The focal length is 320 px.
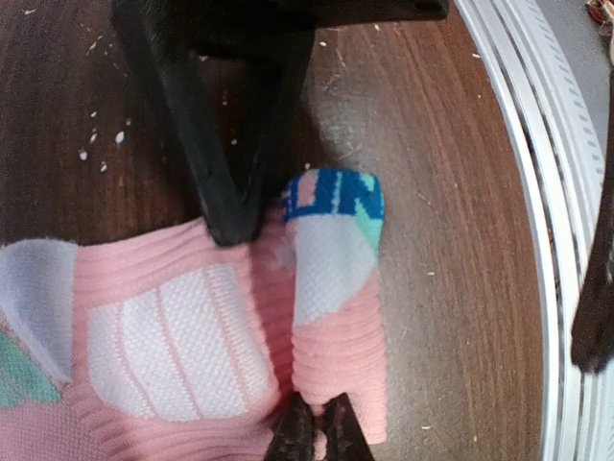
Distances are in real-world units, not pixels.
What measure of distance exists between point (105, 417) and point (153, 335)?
3.5cm

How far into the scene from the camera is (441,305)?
122 mm

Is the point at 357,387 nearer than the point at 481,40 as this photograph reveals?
Yes

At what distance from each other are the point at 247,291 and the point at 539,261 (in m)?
0.15

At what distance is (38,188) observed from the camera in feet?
0.28

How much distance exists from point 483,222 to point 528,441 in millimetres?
128

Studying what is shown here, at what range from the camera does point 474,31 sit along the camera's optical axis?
161mm

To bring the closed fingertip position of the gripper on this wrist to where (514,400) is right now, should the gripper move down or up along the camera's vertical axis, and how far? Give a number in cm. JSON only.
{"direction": "down", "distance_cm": 2.9}

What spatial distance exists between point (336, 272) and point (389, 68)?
0.349 ft

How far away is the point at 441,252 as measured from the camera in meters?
0.13

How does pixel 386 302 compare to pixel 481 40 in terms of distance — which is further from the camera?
pixel 481 40

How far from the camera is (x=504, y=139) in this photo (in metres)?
0.15

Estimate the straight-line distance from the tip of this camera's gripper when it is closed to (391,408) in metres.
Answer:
0.04

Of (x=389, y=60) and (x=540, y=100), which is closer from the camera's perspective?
(x=389, y=60)

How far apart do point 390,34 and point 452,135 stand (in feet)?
0.20

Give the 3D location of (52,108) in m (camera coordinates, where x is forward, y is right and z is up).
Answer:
(0.088, -0.101, 0.051)

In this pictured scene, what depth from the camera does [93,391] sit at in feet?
0.25

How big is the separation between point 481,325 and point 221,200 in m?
0.12

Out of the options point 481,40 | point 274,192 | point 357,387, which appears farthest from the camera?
point 481,40

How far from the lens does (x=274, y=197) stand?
10.7cm

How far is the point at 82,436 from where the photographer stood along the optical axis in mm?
71

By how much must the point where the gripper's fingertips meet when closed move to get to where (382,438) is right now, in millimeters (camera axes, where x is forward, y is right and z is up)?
(0, 21, -14)

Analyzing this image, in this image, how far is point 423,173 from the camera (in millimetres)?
129

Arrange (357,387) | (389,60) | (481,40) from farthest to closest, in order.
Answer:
(481,40), (389,60), (357,387)

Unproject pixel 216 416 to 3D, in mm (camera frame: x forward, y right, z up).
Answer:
(81, -29, -51)

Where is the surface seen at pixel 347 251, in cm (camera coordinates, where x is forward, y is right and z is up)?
(8.0, 0.8, -0.3)

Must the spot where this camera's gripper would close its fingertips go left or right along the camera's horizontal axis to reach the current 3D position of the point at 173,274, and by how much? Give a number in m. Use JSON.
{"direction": "left", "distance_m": 0.043}
